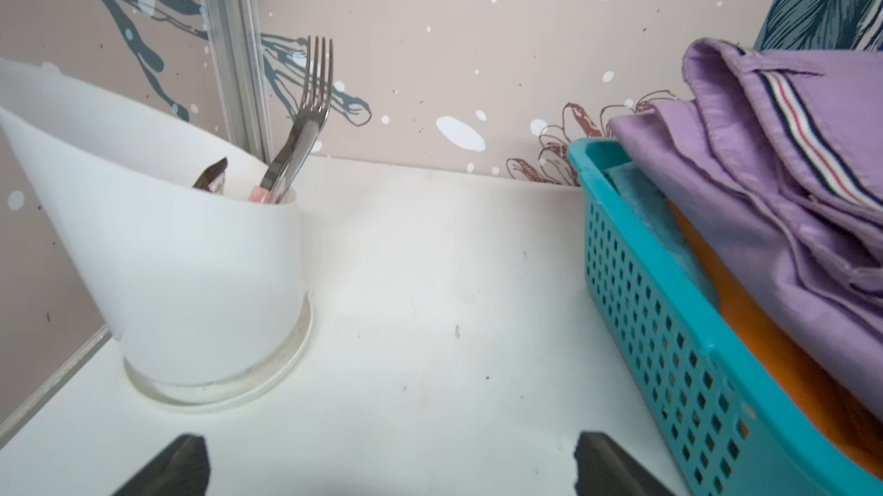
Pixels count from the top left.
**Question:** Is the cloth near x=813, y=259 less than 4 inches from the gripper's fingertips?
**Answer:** No.

